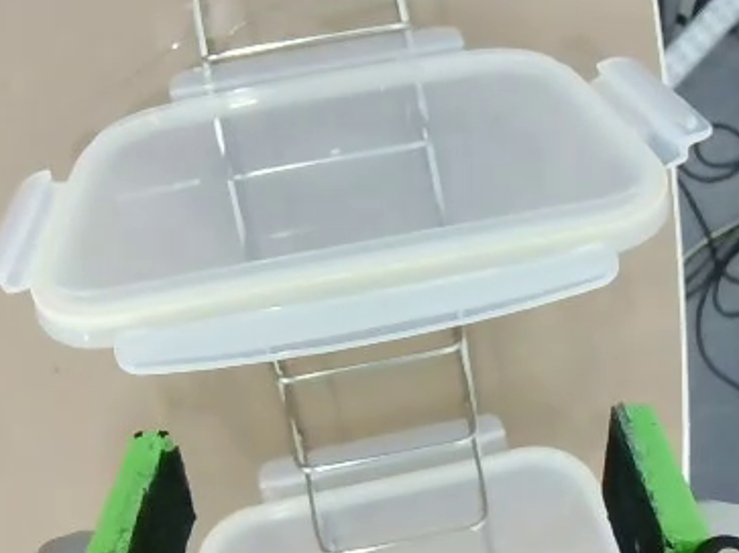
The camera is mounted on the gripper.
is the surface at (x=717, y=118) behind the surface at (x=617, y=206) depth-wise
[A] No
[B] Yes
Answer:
[B]
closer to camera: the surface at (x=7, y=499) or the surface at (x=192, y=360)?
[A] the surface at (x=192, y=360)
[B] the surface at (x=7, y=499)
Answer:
[A]
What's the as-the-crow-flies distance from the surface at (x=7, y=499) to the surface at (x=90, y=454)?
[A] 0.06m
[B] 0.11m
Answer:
[A]
